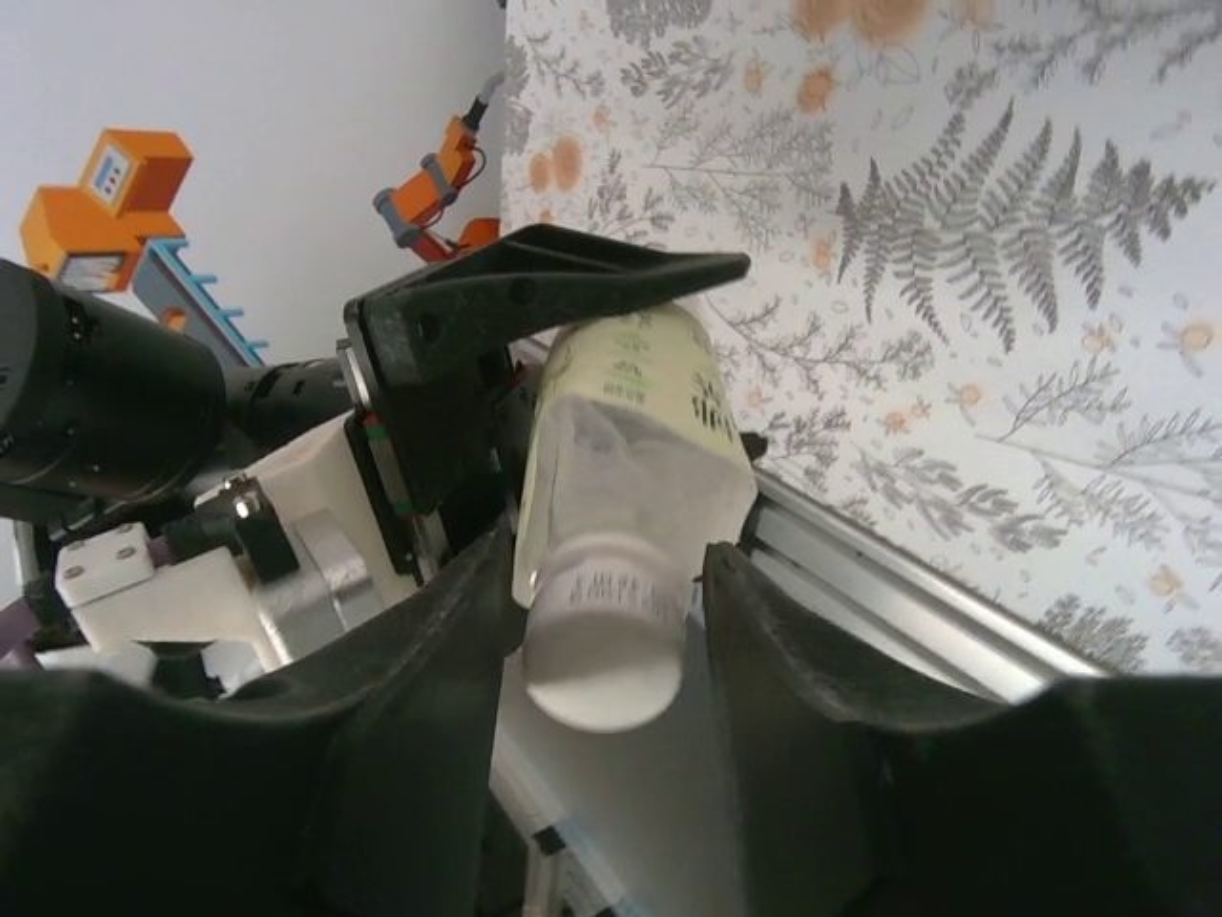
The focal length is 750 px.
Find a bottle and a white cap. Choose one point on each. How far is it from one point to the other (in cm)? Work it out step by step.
Bottle: pixel (634, 469), depth ≈ 16.3 cm
White cap: pixel (608, 656), depth ≈ 13.3 cm
Difference across the image ≈ 3.3 cm
Depth difference = 16.3 - 13.3 = 3.0 cm
Total distance = sqrt(difference across the image^2 + depth difference^2) = sqrt(3.3^2 + 3.0^2) = 4.5 cm
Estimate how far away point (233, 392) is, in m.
0.245
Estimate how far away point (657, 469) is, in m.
0.164
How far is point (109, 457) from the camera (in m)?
0.206
